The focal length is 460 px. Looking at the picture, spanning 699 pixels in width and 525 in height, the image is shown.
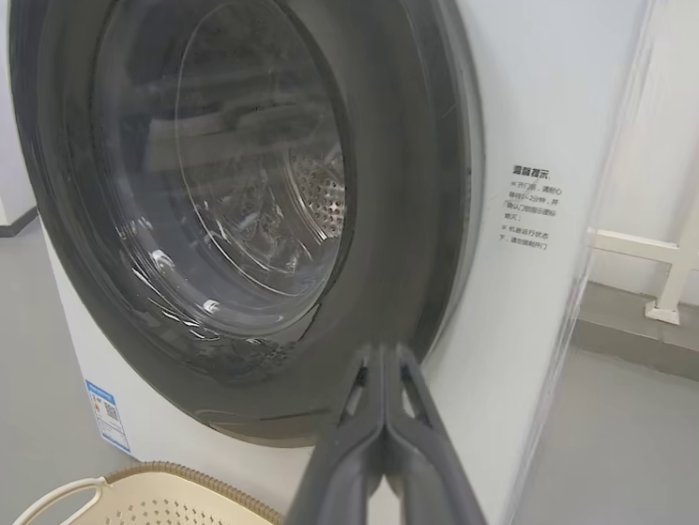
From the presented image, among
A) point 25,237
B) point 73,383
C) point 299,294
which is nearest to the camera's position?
point 299,294

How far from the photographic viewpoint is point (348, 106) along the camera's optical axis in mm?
265

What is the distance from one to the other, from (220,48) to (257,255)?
179 mm

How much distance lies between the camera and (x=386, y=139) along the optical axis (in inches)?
9.91

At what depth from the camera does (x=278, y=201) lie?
41.0cm

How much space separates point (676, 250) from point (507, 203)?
0.85m

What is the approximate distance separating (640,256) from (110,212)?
978 mm

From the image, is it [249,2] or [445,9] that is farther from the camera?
[249,2]

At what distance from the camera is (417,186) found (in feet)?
0.81

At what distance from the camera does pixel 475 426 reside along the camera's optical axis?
327mm

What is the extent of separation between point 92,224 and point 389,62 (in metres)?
0.36

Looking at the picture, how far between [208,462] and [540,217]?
1.526ft

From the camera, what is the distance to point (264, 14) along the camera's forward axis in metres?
0.34

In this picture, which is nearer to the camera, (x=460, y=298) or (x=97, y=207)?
(x=460, y=298)

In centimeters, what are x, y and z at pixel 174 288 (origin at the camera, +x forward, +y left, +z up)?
(46.5, 17.4, -2.7)

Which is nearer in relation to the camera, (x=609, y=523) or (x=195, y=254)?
(x=195, y=254)

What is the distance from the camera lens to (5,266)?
124.2cm

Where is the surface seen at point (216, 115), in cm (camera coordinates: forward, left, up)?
(41.4, 11.7, 12.8)

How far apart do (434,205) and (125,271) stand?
0.35 m

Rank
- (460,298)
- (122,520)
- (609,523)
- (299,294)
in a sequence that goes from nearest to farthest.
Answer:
(460,298)
(299,294)
(122,520)
(609,523)

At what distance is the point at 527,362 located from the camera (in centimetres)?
29.1

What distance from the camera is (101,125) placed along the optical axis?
0.45 meters

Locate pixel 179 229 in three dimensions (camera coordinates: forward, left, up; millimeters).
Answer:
(493, 178, 34)
